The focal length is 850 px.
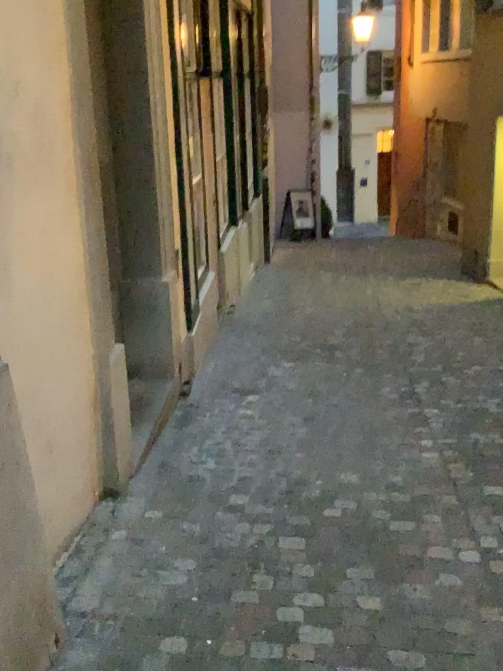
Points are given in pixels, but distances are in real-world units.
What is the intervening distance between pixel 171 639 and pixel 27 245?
1.23 m

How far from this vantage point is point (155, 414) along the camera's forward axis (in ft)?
14.3

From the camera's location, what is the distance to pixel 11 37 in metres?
2.43

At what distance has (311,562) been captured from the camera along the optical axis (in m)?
2.86

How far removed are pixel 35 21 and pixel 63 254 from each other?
763 millimetres

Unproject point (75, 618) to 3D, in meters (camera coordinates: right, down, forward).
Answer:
(-0.51, 0.82, 2.45)

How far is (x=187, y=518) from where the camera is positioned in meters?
3.20

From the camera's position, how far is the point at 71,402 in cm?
303

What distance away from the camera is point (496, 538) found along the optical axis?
10.0 feet

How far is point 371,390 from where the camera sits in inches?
195

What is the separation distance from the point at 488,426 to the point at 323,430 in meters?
0.85

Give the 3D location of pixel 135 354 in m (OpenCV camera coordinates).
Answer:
(-0.59, 0.10, 4.34)

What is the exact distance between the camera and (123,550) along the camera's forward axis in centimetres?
292

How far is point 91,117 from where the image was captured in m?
3.25

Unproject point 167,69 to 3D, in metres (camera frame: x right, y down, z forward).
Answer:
(-0.46, -1.48, 4.70)
